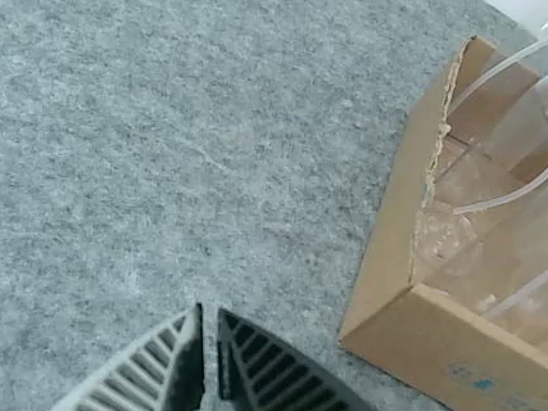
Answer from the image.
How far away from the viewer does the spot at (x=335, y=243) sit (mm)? That's 219mm.
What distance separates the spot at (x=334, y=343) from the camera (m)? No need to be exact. Roughly 0.20m.
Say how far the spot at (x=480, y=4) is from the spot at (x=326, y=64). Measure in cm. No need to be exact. About 13cm apart.
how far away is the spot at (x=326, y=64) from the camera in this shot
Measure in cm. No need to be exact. Its depth is about 27cm.
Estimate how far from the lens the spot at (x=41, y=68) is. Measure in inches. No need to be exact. That's 9in.
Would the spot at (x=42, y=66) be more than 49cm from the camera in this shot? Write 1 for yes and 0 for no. 0
